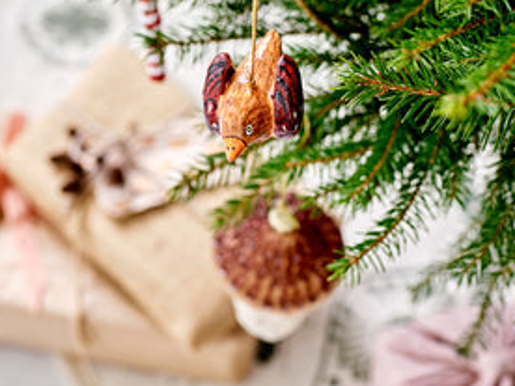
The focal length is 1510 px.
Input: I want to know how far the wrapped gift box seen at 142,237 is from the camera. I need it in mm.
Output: 943 mm
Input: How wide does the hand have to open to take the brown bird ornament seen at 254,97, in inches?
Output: 1.8 in
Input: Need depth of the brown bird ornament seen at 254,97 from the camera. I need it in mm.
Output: 622 mm
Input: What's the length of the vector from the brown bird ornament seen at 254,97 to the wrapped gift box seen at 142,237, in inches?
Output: 13.5 in
